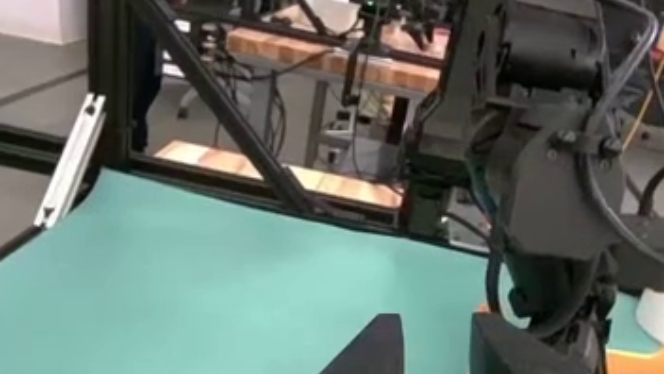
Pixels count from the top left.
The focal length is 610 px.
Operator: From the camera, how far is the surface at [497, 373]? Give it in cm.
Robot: 8.6 cm
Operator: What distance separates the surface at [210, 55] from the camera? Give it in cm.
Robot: 180.1 cm
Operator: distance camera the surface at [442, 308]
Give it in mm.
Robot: 579 mm
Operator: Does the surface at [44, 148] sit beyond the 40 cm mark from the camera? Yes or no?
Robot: yes
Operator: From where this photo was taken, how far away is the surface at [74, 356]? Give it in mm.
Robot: 454 mm
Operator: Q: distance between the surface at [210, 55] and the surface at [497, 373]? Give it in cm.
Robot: 179.6 cm
